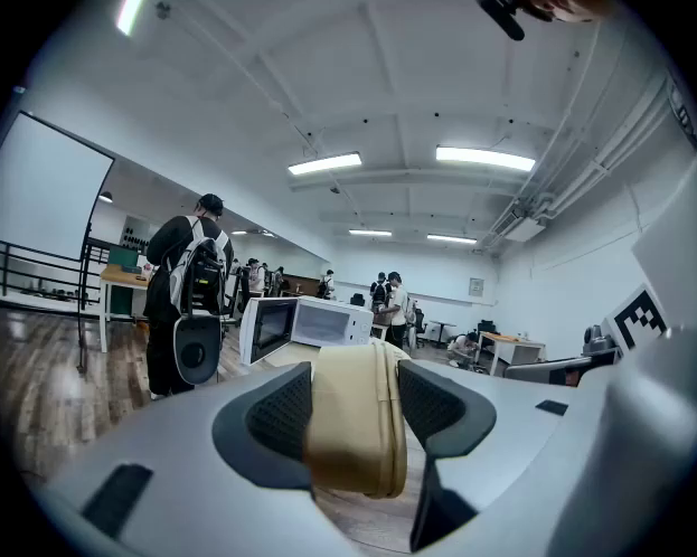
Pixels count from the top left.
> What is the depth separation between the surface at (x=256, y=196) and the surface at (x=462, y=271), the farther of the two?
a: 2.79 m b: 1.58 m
b: 1.58 m
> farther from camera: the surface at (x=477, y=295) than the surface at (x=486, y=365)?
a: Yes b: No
a: Yes
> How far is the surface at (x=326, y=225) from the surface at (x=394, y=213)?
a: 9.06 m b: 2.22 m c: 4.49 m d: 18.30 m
b: 2.22 m
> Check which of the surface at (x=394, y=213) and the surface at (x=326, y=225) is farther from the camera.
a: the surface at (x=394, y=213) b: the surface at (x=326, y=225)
b: the surface at (x=326, y=225)
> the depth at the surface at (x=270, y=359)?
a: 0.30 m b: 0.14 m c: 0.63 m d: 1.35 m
c: 0.63 m
